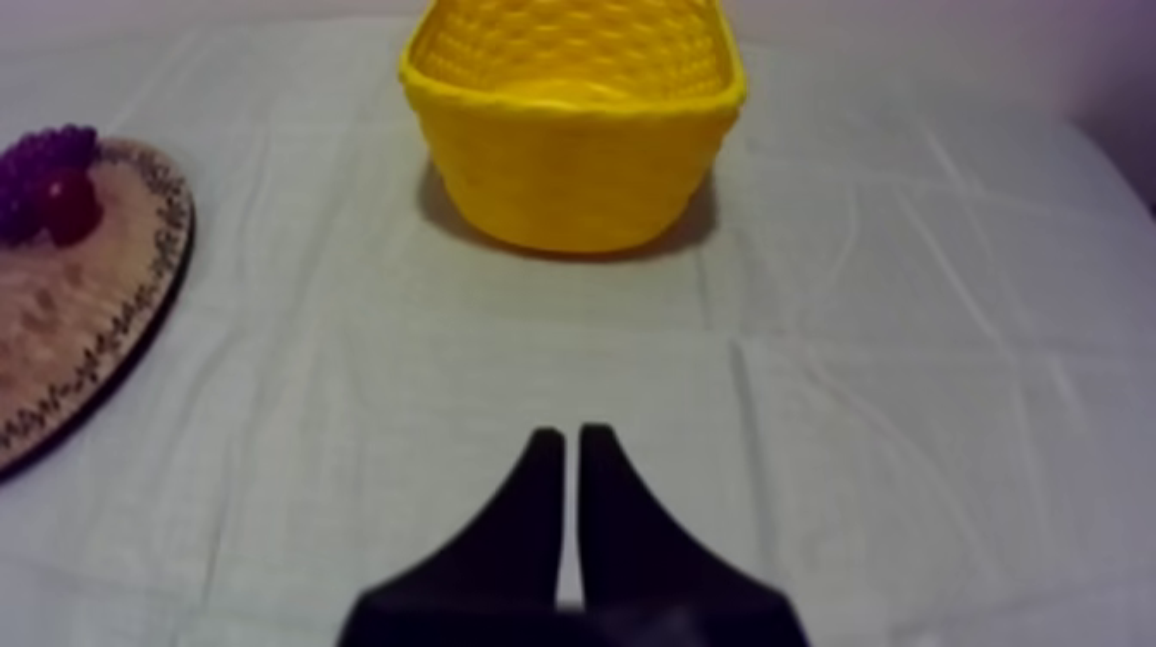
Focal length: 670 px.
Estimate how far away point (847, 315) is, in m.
0.371
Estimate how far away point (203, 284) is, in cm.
33.0
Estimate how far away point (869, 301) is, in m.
0.381
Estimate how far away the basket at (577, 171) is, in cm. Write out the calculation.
Real span ~ 15.4 cm
Edge pixels: (422, 127), (730, 127)
Span in the image = 730 - 422 = 308 px
Distance from the camera = focal length * real span / span in the image = 670 * 15.4 / 308 = 33.5 cm
